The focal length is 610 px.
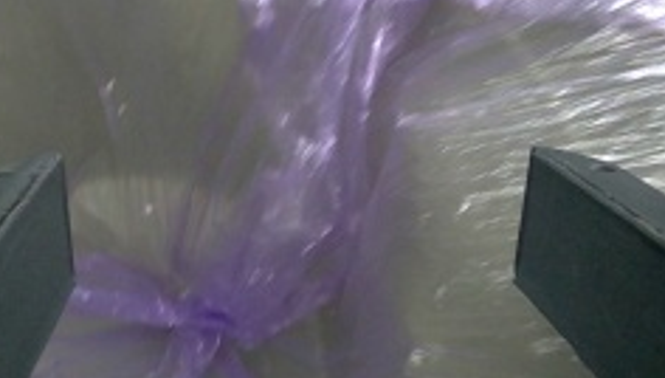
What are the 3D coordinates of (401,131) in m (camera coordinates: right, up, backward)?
(0.016, 0.014, -0.147)

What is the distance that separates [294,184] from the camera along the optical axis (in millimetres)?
167

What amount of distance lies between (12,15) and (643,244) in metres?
0.141

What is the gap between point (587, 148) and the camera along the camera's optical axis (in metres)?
0.120

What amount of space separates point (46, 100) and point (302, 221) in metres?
0.078

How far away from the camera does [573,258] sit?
0.089 m

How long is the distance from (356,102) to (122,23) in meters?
0.065

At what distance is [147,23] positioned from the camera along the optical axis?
0.506ft

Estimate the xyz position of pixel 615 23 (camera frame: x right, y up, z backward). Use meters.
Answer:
(0.053, 0.031, -0.122)

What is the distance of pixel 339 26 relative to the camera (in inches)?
5.66

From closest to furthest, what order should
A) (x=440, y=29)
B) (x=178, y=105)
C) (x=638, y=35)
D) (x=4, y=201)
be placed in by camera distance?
1. (x=4, y=201)
2. (x=638, y=35)
3. (x=440, y=29)
4. (x=178, y=105)

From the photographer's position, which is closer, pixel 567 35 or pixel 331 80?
pixel 567 35

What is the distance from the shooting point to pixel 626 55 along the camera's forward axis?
0.121 m

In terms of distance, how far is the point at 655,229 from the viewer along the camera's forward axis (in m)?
0.076

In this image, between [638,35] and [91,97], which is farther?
[91,97]

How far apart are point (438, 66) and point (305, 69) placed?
3.1cm

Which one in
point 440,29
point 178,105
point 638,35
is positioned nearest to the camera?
point 638,35

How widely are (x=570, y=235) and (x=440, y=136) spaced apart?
0.180ft

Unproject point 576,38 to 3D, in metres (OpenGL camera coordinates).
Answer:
(0.047, 0.030, -0.125)

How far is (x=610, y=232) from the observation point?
0.082 metres

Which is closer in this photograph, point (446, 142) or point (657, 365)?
point (657, 365)

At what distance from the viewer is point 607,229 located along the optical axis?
83 mm
